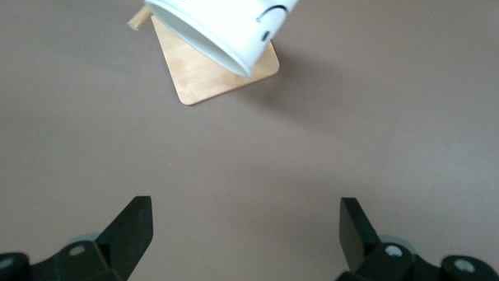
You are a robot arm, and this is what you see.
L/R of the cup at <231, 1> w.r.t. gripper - Left.
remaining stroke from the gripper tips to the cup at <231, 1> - 0.05 metres.
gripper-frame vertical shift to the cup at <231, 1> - 0.12 metres up.
